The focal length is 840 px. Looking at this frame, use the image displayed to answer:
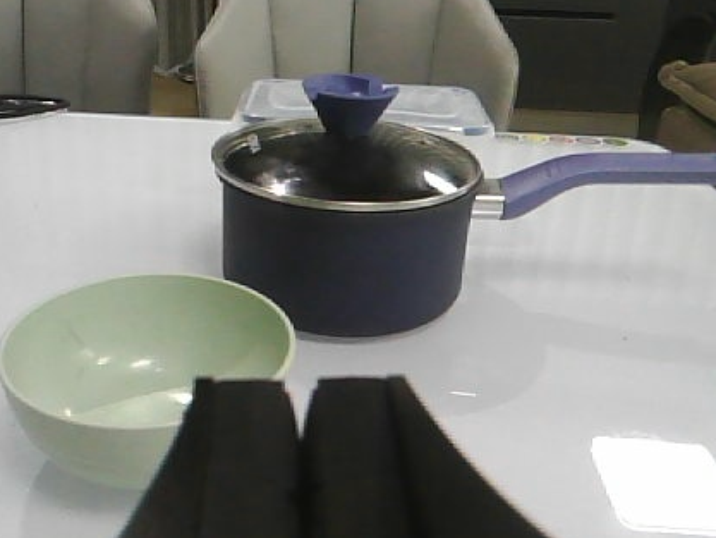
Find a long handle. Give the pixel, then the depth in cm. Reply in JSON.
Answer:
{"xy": [625, 176], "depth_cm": 54.0}

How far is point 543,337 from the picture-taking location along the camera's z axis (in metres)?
0.54

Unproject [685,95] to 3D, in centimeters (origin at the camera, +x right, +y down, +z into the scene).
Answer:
(60.7, -32.5, 162.6)

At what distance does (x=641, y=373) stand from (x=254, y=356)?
0.23 meters

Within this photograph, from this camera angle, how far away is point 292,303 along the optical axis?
510 millimetres

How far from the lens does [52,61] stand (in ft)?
4.76

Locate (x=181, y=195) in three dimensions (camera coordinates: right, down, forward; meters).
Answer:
(-0.149, -0.062, 0.699)

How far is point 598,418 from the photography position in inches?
18.44

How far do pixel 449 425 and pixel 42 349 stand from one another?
21.1 cm

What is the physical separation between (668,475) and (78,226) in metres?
0.43

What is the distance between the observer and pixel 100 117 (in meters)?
0.87

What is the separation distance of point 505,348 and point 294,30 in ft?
2.99

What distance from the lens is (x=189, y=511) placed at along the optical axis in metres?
0.09

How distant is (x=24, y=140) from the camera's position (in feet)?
2.59

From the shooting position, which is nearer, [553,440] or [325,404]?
[325,404]

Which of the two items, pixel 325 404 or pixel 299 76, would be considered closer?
pixel 325 404

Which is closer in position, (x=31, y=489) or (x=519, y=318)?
(x=31, y=489)

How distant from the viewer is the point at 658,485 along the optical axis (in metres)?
0.42

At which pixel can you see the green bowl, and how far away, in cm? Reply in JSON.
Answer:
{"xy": [139, 370], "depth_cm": 46.3}
